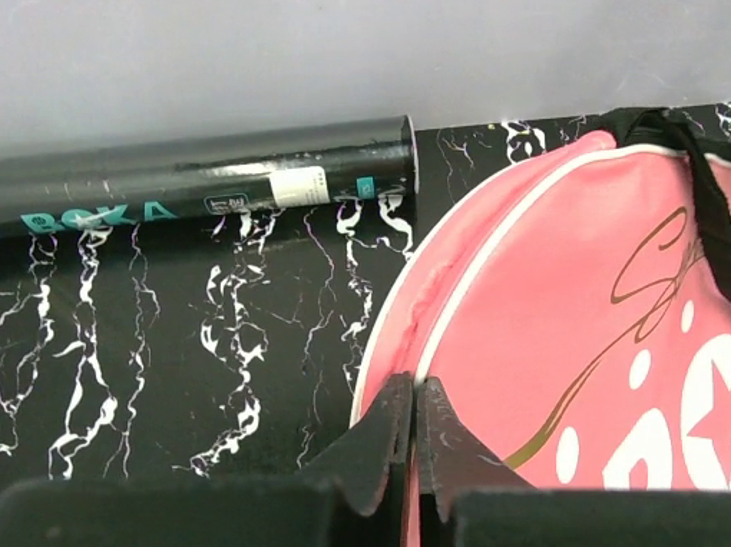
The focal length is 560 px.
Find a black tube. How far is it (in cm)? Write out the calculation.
Pixel: (187, 178)
Edge pixels: (182, 140), (190, 217)
Size in the image = √((190 - 182)² + (217 - 140)²) = 77 px
Physical size ≈ 6.2 cm
Distance = focal length · physical size / size in the image = 560 · 6.2 / 77 = 45.1 cm
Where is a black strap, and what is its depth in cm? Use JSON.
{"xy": [723, 241], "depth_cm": 26.1}
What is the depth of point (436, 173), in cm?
51.6
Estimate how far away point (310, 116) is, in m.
0.498
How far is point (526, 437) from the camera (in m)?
0.189
